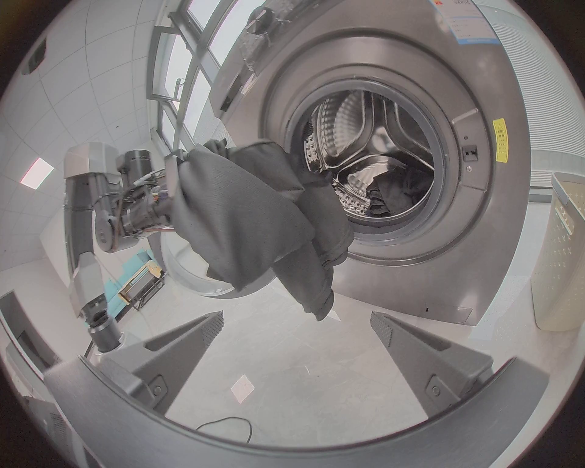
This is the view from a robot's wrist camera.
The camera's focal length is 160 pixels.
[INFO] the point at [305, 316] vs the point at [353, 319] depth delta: 10.6 centimetres
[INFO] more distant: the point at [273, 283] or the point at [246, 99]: the point at [273, 283]
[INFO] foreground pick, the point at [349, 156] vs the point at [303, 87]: the point at [303, 87]
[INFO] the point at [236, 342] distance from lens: 61.6 centimetres
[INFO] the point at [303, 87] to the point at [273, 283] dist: 86.0 centimetres
